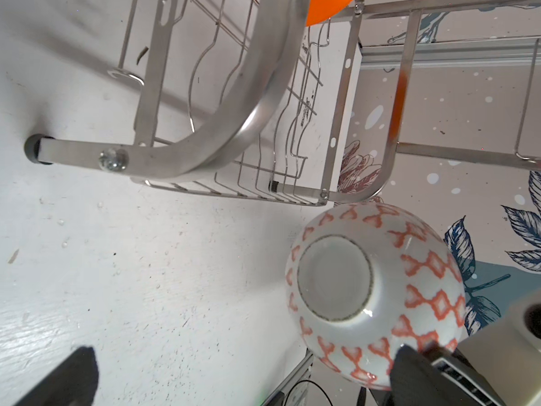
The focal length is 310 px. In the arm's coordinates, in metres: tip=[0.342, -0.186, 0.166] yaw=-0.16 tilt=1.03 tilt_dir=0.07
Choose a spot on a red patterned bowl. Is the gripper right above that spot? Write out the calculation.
Red patterned bowl: at (375, 290)
Spot straight below the gripper: (5, 243)
Offset right in the image ≈ 0.095 m
Offset up in the image ≈ -0.021 m
Image right, in the arm's axes = (cos(yaw), sin(yaw)) = (cos(-0.16), sin(-0.16)) = (0.987, -0.159)
Image up, in the arm's axes = (-sin(yaw), cos(yaw)) = (0.159, 0.987)
Move = offset right × image right + offset up × image up = 0.095 × (0.987, -0.159) + (-0.021) × (0.159, 0.987) = (0.090, -0.036) m
Target = tip + move = (0.342, -0.186) + (0.090, -0.036) = (0.432, -0.222) m
Length of the move = √(0.090² + (-0.036)²) = 0.097 m
Lined up (within 0.02 m)? 0.097 ≥ 0.02, so no
